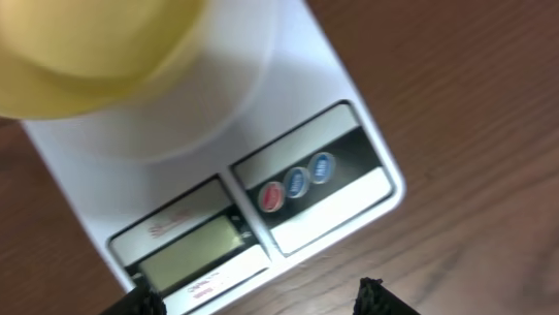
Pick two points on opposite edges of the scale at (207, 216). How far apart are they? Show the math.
Real size: about 15.1 cm
Edges: (87, 232), (349, 77)
Size in the image = sqrt((349 - 87)^2 + (232 - 77)^2) = 304 px
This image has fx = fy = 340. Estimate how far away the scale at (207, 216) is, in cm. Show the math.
Depth = focal length * real size / size in the image = 340 * 15.1 / 304 = 16.9 cm
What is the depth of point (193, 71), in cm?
15.1
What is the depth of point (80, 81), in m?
0.143
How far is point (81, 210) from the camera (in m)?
0.168
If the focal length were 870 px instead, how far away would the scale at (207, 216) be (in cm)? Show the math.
Depth = focal length * real size / size in the image = 870 * 15.1 / 304 = 43.2 cm
